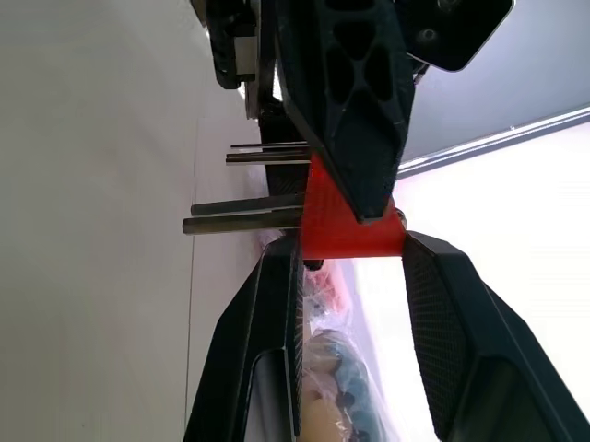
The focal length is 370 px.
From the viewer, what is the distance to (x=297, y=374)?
0.068 m

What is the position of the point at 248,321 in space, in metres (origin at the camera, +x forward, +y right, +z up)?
(0.067, -0.007, -0.019)

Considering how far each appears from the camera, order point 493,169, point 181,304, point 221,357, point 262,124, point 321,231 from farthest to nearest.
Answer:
point 493,169 → point 181,304 → point 262,124 → point 321,231 → point 221,357

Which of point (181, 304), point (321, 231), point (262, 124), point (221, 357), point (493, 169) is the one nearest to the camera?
point (221, 357)

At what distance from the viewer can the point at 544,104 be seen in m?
0.806

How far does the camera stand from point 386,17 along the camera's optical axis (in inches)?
2.57

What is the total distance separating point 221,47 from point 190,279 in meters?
0.279

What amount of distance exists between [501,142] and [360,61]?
896 millimetres

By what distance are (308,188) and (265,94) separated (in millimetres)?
43

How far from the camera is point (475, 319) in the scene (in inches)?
2.48

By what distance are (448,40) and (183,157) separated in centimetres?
36.9

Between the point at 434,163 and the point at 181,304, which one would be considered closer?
the point at 181,304

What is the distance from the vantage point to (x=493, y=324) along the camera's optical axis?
63 mm

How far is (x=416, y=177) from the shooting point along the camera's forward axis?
2.808ft

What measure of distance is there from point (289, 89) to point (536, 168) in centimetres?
87.9

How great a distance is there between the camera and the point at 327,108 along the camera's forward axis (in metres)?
0.064

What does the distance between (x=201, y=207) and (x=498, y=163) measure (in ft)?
2.800

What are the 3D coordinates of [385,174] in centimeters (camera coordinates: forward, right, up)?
(6.9, 1.8, 0.9)

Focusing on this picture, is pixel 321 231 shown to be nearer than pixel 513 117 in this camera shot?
Yes

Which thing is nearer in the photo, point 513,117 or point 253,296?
point 253,296

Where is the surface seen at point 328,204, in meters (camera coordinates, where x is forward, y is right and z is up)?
(0.107, 0.011, 0.004)

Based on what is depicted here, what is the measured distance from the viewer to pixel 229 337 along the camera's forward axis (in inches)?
2.55

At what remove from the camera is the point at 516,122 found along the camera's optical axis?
83.1cm
